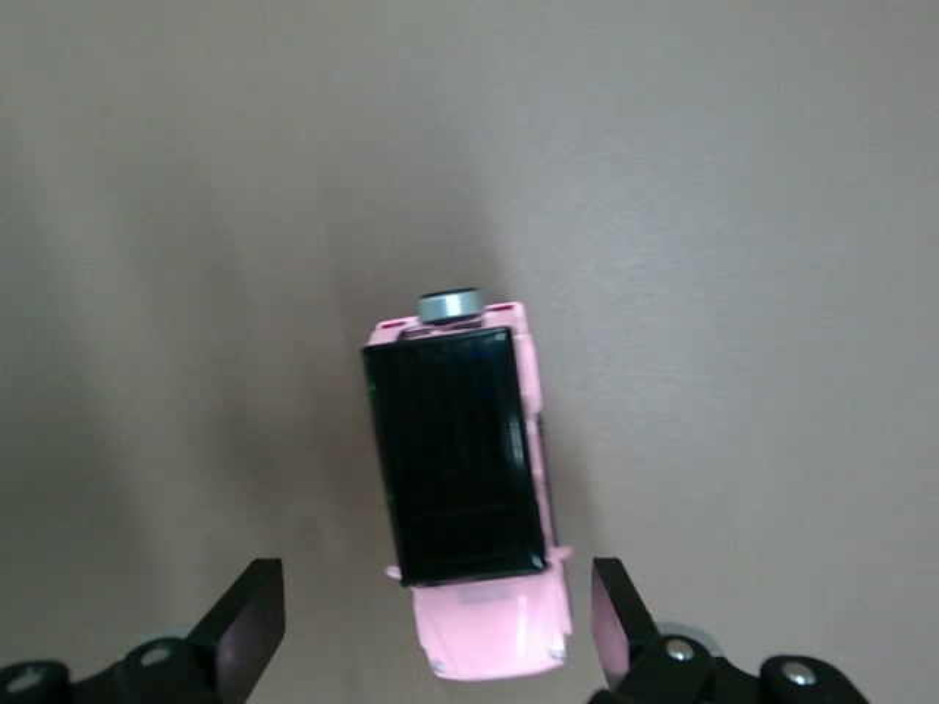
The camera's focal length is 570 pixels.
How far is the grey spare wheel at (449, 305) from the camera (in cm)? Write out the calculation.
Real size ~ 1.9 cm
Endpoints: (417, 311), (481, 300)
Apparent size = sqrt((481 - 417)**2 + (311 - 300)**2) = 65 px
Distance = focal length * real size / apparent size = 570 * 1.9 / 65 = 16.7 cm
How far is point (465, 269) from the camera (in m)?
0.201
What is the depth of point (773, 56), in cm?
18.8
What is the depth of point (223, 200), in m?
0.203
